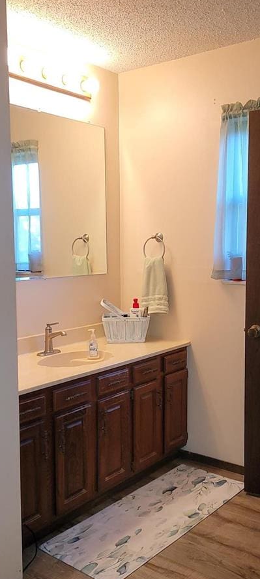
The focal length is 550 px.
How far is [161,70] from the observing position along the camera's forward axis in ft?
11.7

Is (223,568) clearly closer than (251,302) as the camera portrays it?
Yes

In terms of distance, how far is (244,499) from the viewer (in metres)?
3.05

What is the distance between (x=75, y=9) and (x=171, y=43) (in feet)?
2.31

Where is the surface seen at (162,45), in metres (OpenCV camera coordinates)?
(0.19, -1.40, 3.22)

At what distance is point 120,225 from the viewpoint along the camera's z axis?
12.6 ft

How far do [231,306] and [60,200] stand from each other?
3.98 ft

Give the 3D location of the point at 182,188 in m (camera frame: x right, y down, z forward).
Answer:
(0.33, -0.64, 3.52)

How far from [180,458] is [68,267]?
1.47 meters

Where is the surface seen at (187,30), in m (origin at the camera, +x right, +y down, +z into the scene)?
(0.31, -1.38, 2.99)

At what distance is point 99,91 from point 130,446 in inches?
88.2

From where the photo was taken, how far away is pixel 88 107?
3530 millimetres

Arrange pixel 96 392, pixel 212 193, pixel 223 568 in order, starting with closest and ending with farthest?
pixel 223 568
pixel 96 392
pixel 212 193

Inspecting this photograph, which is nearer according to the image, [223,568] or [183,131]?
[223,568]

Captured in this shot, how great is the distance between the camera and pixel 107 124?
3691 mm

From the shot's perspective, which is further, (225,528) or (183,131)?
(183,131)

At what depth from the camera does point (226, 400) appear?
3405 millimetres

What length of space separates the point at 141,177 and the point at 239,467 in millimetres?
1978

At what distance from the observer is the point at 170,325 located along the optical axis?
3.65 metres

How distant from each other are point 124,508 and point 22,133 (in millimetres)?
2114

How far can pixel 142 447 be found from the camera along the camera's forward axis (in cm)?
318

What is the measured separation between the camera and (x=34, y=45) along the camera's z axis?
3.10 meters

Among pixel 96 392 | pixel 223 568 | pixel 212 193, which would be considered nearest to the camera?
pixel 223 568
